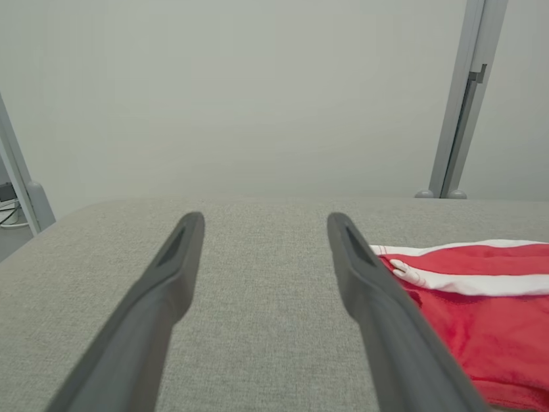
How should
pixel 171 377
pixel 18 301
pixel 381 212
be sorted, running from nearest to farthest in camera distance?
pixel 171 377 → pixel 18 301 → pixel 381 212

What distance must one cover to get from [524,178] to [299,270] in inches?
25.92

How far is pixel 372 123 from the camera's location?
663 millimetres

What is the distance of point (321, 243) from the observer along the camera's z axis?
13.04 inches

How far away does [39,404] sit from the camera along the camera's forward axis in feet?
0.65

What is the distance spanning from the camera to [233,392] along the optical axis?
0.651 feet

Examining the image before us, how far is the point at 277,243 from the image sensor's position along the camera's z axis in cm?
33.5

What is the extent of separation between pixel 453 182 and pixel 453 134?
0.11 metres

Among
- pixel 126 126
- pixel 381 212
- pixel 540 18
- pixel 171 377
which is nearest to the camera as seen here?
pixel 171 377

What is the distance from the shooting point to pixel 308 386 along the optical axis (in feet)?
0.66

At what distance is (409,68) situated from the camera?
0.60 m

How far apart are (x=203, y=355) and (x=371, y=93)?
1.895 ft

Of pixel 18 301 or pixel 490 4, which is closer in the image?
pixel 18 301

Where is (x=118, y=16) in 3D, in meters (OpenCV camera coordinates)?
(-0.308, -0.375, 0.620)

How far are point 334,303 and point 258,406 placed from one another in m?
0.10

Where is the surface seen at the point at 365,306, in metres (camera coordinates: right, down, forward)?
(0.021, 0.023, 0.074)

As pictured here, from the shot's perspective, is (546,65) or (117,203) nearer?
(117,203)

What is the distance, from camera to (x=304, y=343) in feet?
0.74

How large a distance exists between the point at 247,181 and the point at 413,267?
1.827 ft

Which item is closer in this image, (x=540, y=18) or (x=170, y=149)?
(x=540, y=18)

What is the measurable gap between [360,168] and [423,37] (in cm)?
27.5

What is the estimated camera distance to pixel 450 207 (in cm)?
39.2

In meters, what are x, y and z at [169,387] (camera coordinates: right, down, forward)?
(-0.066, 0.113, 0.203)
